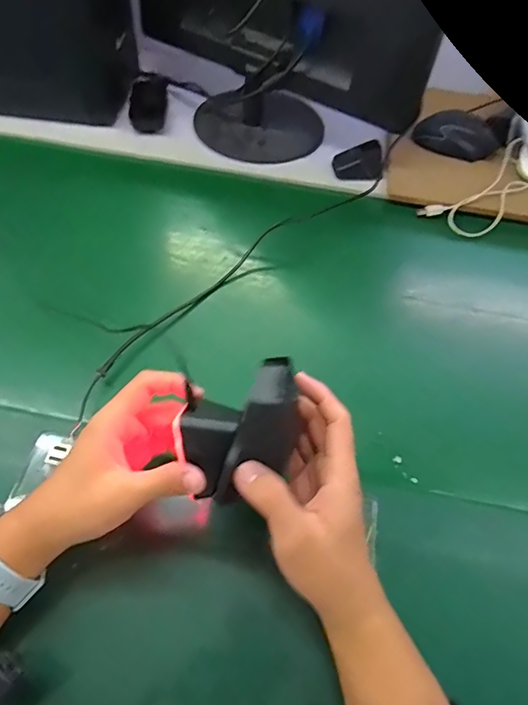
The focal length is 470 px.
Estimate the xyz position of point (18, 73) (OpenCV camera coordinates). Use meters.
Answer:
(-0.380, -0.431, 0.731)

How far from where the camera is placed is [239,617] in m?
0.382

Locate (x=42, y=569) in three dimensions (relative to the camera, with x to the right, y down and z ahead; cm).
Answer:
(-15.7, 15.4, 33.5)

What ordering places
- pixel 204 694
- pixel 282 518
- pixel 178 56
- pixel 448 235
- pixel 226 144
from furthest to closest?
1. pixel 178 56
2. pixel 226 144
3. pixel 448 235
4. pixel 204 694
5. pixel 282 518

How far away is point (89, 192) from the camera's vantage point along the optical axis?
62.6 centimetres

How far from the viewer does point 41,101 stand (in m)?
0.747

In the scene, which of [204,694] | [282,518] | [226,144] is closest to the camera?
[282,518]

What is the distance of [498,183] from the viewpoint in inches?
24.57

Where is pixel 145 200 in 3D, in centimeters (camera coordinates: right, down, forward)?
(-15.7, -20.1, 62.6)

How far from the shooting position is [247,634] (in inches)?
14.66

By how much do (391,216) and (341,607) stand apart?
48.5cm

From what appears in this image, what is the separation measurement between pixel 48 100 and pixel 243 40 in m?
0.341

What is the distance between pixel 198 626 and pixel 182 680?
0.120ft

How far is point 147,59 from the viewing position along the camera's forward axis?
76.1 cm

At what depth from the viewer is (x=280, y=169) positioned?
654mm

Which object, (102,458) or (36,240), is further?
(36,240)

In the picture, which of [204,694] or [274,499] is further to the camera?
[204,694]

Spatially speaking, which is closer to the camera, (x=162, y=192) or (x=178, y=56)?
(x=162, y=192)

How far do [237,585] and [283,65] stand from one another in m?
0.605

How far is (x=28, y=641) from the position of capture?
36.2 centimetres

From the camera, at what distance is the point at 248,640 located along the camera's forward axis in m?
0.370

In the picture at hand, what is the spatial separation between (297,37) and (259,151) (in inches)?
5.57

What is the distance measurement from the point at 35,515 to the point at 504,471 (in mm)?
492
